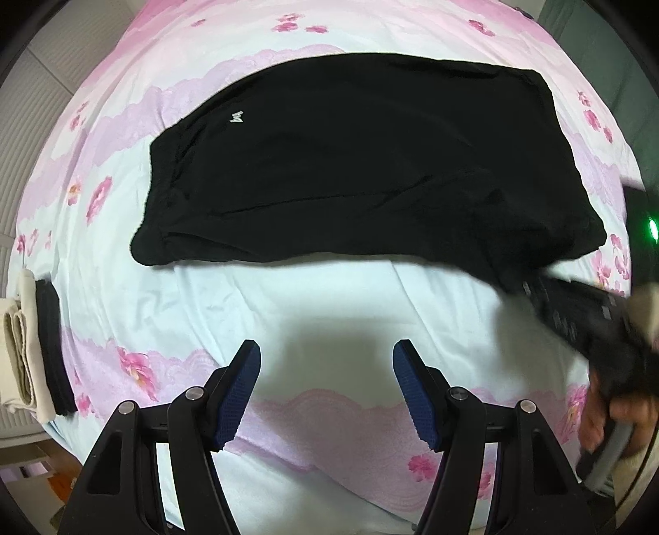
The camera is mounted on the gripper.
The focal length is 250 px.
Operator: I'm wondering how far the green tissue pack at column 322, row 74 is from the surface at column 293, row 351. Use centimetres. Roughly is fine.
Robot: I can't spot any green tissue pack.
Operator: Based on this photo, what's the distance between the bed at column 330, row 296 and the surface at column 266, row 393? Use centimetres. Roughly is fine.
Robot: I'd say 10 cm.
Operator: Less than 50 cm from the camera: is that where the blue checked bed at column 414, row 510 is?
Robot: I'd need a view that shows the blue checked bed, and this one doesn't.
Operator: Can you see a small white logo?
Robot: Yes.
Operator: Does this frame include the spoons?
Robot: No.
